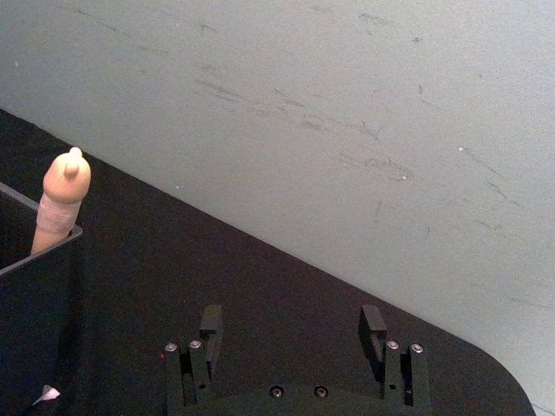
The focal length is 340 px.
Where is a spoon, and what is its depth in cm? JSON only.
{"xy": [63, 199], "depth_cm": 14.2}
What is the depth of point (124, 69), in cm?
43.4
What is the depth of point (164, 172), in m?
0.470
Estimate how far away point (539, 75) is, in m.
0.315
